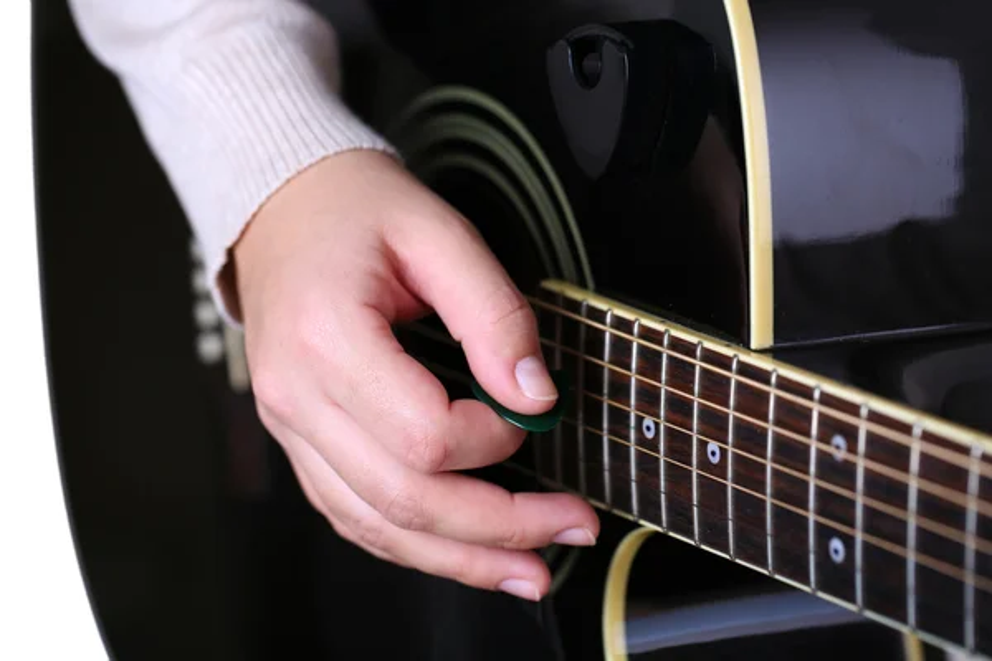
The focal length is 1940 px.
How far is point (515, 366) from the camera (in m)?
0.55
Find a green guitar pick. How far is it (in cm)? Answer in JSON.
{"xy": [531, 418], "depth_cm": 55.3}
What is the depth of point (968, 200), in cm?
53.7
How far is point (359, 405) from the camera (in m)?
0.57
